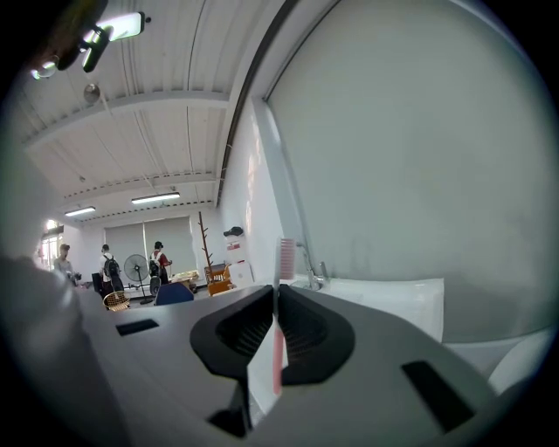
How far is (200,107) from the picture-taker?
128.4 cm

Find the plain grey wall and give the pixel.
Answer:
(418, 175)

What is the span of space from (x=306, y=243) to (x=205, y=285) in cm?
423.9

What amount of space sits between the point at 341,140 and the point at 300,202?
50.9 centimetres

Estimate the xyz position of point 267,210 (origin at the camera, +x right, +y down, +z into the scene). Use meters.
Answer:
(-0.103, -0.086, 1.095)

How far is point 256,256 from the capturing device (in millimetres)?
1536

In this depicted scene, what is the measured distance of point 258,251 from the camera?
4.727ft

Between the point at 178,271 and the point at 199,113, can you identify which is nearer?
the point at 199,113

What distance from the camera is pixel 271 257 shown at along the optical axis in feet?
3.839

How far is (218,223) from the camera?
418.0 cm

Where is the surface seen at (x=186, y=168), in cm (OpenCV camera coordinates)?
(-205.1, -114.6, 243.2)

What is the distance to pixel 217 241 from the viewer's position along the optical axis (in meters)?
4.094

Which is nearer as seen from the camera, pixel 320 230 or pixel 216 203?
pixel 320 230

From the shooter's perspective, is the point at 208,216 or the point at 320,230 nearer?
the point at 320,230

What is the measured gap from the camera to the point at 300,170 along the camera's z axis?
0.949 m

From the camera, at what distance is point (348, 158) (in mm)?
612

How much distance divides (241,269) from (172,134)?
2.345 metres

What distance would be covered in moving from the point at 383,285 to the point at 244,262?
1.720 m
